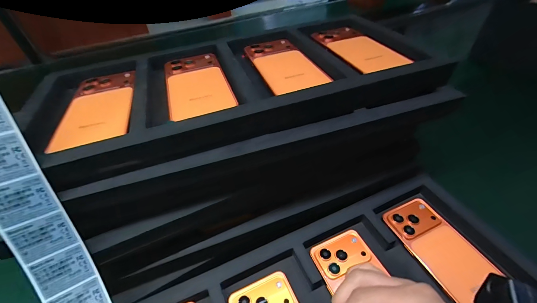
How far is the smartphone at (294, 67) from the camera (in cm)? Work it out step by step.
Edge pixels: (244, 49), (332, 81)
True size across the view ≈ 12.8 cm
Size in the image = √((332 - 244)² + (81 - 49)²) = 94 px
Focal length ≈ 250 px
Distance = focal length × true size / size in the image = 250 × 12.8 / 94 = 34.0 cm
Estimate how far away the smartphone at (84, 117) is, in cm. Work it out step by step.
Edge pixels: (44, 152), (135, 71)
True size across the view ≈ 14.3 cm
Size in the image = √((135 - 44)² + (152 - 71)²) = 122 px
Distance = focal length × true size / size in the image = 250 × 14.3 / 122 = 29.3 cm
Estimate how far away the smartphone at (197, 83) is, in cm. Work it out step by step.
Edge pixels: (169, 118), (237, 101)
True size across the view ≈ 8.9 cm
Size in the image = √((237 - 169)² + (118 - 101)²) = 70 px
Distance = focal length × true size / size in the image = 250 × 8.9 / 70 = 31.8 cm
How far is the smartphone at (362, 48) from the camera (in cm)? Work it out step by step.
Edge pixels: (311, 35), (413, 62)
True size across the view ≈ 15.4 cm
Size in the image = √((413 - 311)² + (62 - 35)²) = 106 px
Distance = focal length × true size / size in the image = 250 × 15.4 / 106 = 36.3 cm
